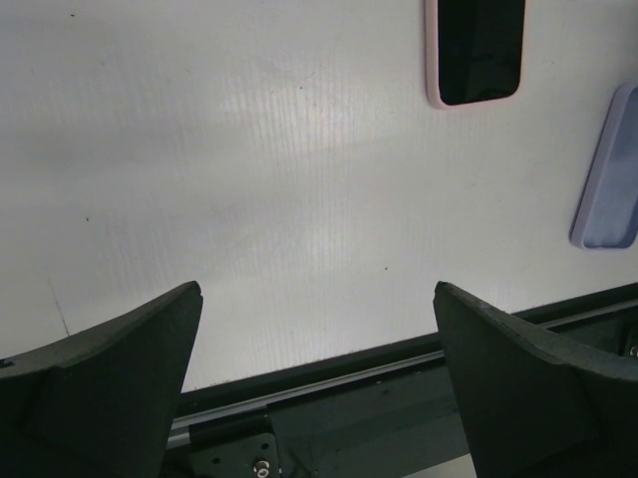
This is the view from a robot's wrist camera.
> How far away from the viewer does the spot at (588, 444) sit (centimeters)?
around 6.4 centimeters
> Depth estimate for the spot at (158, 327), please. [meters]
around 0.109 meters
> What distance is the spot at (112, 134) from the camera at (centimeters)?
around 22.3 centimeters
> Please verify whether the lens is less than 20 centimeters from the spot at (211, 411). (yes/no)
no
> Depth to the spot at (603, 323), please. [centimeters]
around 42.8 centimeters
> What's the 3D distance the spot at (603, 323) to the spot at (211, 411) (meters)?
around 0.419 meters
